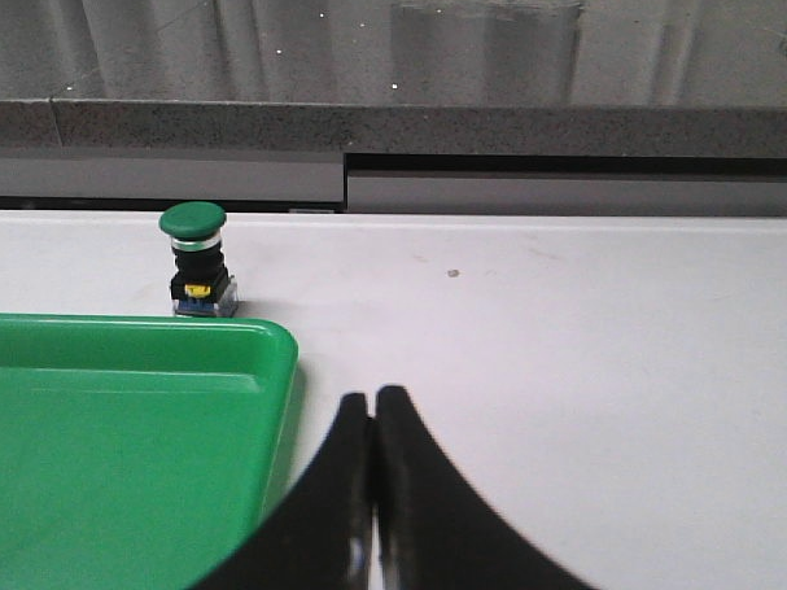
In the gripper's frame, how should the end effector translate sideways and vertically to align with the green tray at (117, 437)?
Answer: 13.3 centimeters to the left, then 12.8 centimeters down.
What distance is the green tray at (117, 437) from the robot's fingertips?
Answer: Roughly 25.7 centimeters.
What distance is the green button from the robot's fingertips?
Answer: Roughly 28.4 centimeters.
